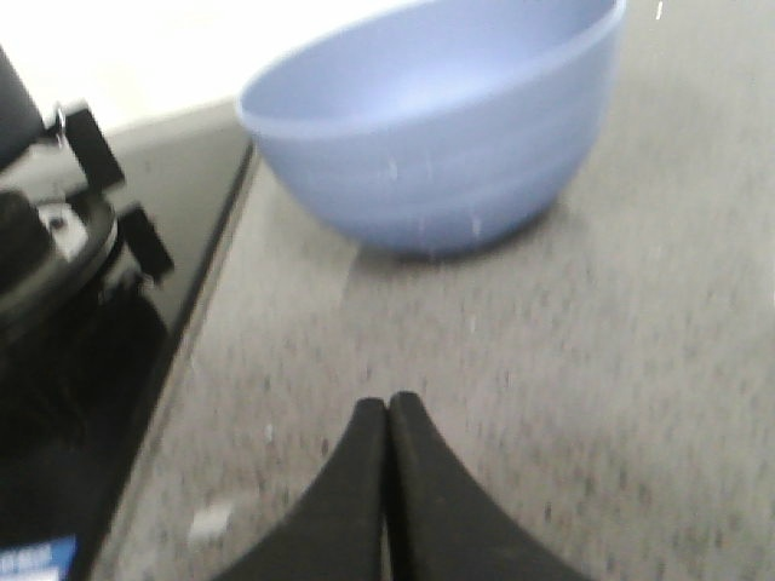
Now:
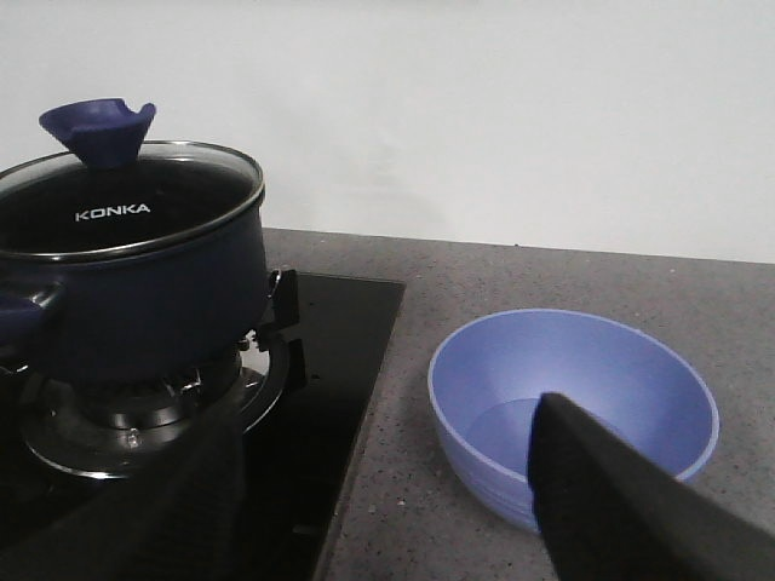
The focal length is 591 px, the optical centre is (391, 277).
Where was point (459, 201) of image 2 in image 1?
[303, 21]
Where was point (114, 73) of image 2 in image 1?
out of view
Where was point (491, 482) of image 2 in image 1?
[333, 171]
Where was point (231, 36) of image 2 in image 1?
out of view
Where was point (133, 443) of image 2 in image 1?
out of view
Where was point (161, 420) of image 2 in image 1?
out of view
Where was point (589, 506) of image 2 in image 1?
on the gripper
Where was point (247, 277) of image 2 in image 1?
out of view
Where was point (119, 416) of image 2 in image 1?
out of view
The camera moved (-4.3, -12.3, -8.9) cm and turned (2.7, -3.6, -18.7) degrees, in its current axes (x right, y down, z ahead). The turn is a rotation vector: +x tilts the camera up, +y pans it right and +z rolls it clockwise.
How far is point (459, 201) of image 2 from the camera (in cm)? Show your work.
In image 1: (303, 21)
Lens distortion: small
With the camera's turn undone = (303, 21) rotated by (-2.7, 3.6, 18.7) degrees = (421, 45)
Shift in y = 45 - 201 = -156 px
Pixels from centre = 45 - 277 = -232 px
Depth = (focal length · move down - pixels from centre · move ahead) / shift = (591 · (-12.3) - (-232) · (-8.9)) / (-156) = (-7269.3 - 2064.8) / (-156) = -9334.1 / (-156) = 59.8 cm
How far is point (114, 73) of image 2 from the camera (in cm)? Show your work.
In image 1: out of view, so can't triangulate
Depth by eye ≈ 60.5 cm
